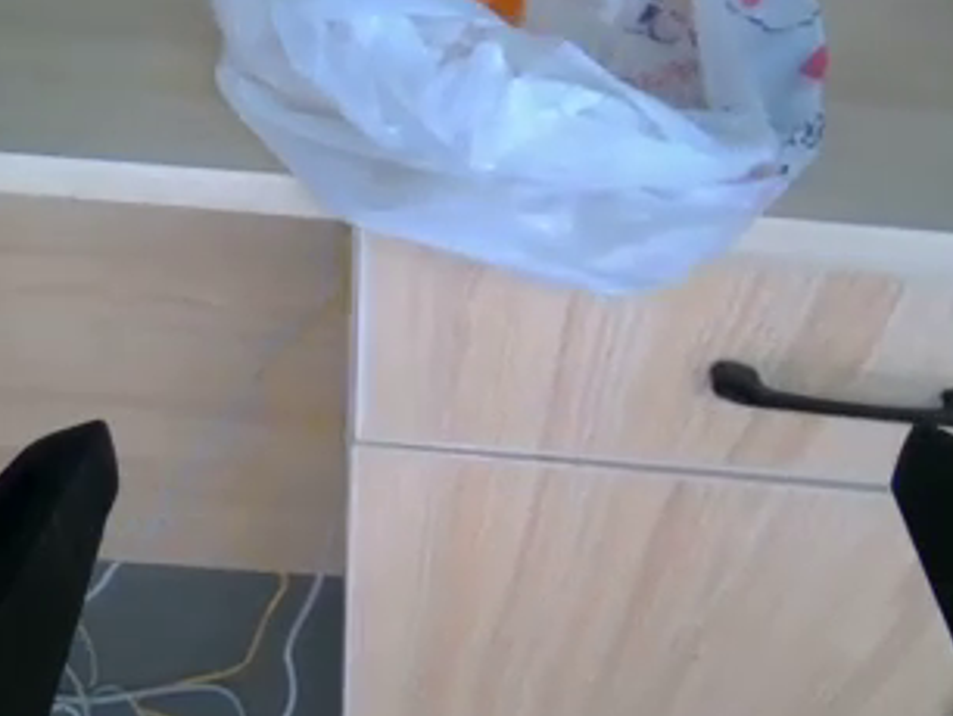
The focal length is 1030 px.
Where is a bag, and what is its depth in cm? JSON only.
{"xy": [568, 147], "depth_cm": 32.9}
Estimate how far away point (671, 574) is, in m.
0.572
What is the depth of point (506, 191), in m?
0.343
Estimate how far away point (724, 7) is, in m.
0.458
